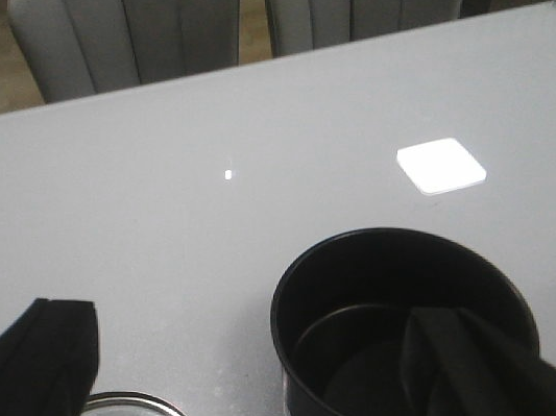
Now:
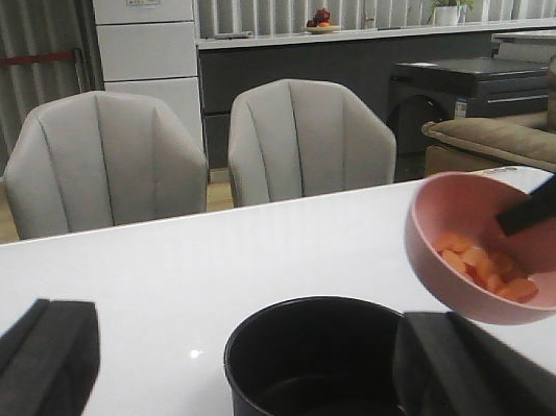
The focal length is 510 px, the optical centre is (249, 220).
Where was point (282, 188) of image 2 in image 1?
[327, 17]
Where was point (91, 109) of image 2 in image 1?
out of view
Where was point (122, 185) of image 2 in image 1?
[142, 17]
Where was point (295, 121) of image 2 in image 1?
out of view
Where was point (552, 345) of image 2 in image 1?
out of view
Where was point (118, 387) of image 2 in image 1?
[152, 308]
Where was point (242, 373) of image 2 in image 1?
[288, 319]
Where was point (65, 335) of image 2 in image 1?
on the gripper
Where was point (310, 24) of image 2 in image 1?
out of view
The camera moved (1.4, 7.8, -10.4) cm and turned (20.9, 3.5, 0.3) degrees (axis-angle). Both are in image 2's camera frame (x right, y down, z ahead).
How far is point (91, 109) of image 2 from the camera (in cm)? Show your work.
Match in image 1: out of view, so can't triangulate
Depth ≈ 131.2 cm
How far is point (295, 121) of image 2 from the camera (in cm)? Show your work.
Match in image 1: out of view, so can't triangulate
Depth ≈ 143.6 cm
